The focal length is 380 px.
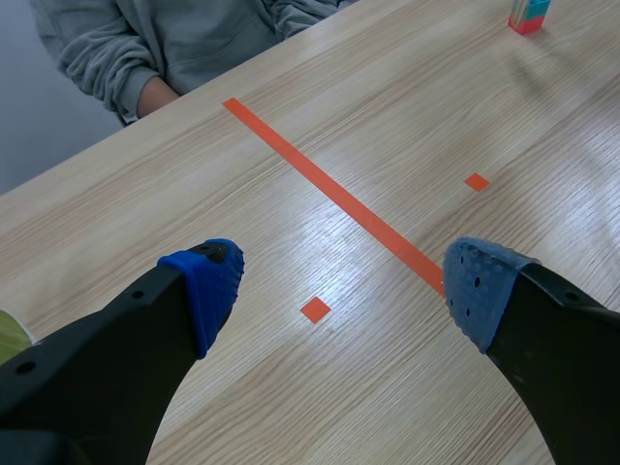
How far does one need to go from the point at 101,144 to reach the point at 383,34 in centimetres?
44.3

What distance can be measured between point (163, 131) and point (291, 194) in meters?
0.223

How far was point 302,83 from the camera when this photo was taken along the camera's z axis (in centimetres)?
53.3

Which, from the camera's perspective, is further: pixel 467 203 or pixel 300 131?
pixel 300 131

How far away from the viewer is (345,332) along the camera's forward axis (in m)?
0.327

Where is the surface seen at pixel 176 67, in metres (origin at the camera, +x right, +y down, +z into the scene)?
(-0.252, -0.321, 0.698)

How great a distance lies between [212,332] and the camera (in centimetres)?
11.3

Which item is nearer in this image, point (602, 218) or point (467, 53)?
point (602, 218)

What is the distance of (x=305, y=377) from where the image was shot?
310mm

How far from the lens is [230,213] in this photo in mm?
418

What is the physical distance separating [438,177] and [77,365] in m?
0.395

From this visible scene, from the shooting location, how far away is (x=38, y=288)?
15.57 inches

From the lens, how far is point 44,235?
1.431 feet

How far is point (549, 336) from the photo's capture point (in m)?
0.084

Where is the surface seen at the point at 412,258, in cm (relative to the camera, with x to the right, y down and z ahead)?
(9.3, 1.6, 35.8)

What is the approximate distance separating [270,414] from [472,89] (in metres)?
0.445

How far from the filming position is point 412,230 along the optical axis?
37.6 centimetres

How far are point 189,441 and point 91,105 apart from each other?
104.1 cm

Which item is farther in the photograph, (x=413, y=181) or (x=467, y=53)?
(x=467, y=53)

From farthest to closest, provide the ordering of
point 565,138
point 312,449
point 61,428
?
1. point 565,138
2. point 312,449
3. point 61,428

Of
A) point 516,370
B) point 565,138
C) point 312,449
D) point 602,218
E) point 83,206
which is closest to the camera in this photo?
point 516,370

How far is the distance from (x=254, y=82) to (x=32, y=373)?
1.803 feet

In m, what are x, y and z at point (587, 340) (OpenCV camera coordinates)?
(0.055, 0.020, 0.075)
